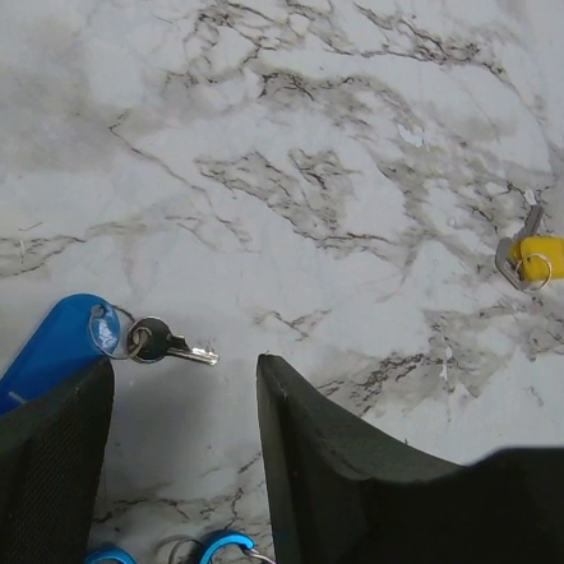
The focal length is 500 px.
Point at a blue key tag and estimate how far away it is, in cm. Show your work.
Position in the image: (60, 347)
Edge pixels: (0, 379), (113, 309)
Size in the image = √((113 - 0)² + (379 - 309)²) = 133 px
Real size ≈ 3.7 cm
Depth = focal length × real size / size in the image = 500 × 3.7 / 133 = 13.9 cm
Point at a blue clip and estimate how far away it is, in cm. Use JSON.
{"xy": [109, 553], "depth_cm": 14.2}
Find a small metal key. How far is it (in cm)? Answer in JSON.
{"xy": [148, 329], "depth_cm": 16.0}
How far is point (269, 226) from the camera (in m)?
0.187
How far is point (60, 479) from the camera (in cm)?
9.3
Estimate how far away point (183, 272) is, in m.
0.169
